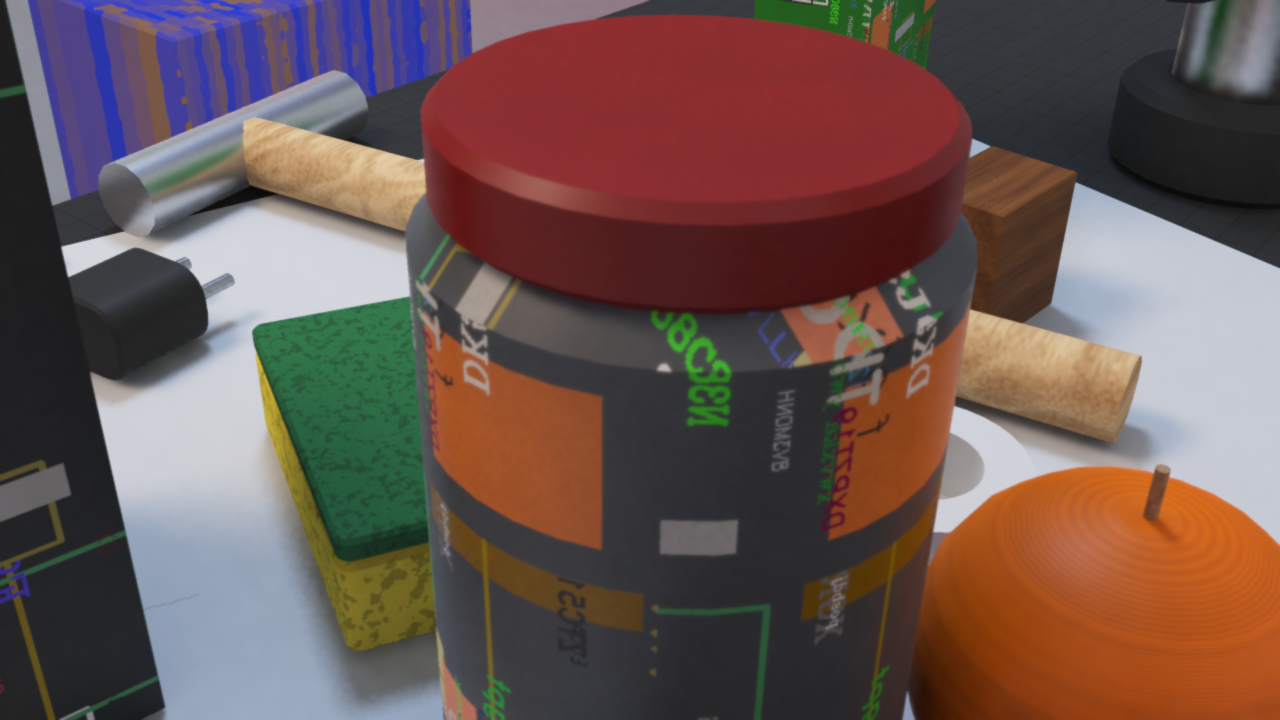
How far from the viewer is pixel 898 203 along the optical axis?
0.542 feet

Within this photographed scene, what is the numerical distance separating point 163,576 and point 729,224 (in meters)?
0.21

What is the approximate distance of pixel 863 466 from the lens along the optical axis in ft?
0.59

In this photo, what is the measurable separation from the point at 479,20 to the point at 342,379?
248.8 centimetres

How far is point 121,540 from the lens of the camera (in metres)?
0.26

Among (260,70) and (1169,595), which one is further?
(260,70)

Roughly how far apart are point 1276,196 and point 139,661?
0.42 m

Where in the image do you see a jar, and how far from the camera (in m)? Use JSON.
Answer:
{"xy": [685, 368], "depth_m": 0.164}

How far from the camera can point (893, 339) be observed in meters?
0.17

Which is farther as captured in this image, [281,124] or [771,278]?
[281,124]

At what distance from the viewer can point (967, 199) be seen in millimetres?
396

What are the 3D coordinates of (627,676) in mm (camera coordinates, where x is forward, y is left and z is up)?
(191, 2, -44)

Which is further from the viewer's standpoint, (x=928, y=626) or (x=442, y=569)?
(x=928, y=626)

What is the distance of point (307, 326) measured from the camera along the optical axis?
0.35m

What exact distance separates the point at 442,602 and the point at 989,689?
0.09m

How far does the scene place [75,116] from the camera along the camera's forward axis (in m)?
1.67

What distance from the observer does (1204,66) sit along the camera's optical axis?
19.87 inches

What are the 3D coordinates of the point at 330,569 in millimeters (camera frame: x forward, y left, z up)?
(297, 68, -46)
